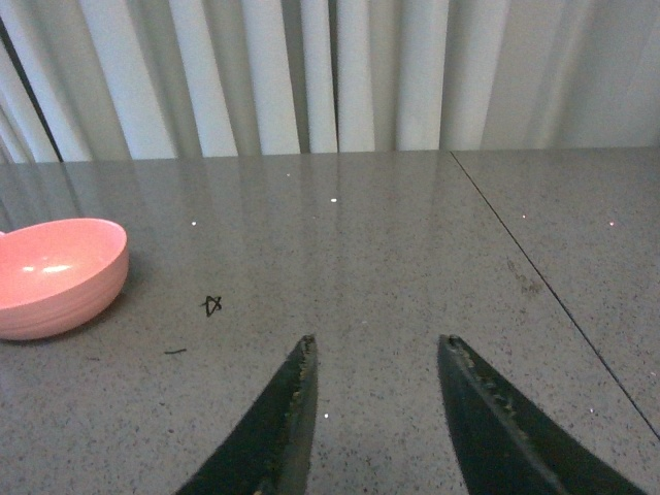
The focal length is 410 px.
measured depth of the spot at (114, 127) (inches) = 27.6
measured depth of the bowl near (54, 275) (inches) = 15.0
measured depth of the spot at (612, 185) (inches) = 21.9
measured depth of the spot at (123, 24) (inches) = 23.1
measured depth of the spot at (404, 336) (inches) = 12.6
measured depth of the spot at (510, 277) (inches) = 15.0
